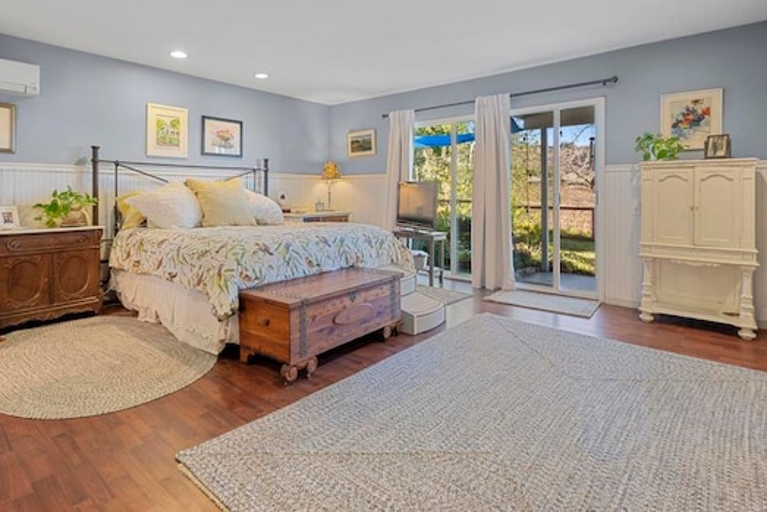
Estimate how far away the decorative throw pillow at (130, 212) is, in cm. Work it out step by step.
Edge pixels: (125, 193), (132, 228)
Actual span ~ 34.0 cm
Span in the image = sqrt((132 - 125)**2 + (228 - 193)**2) = 36 px
Focal length ~ 430 px
Depth = focal length * actual span / span in the image = 430 * 34.0 / 36 = 406.1 cm
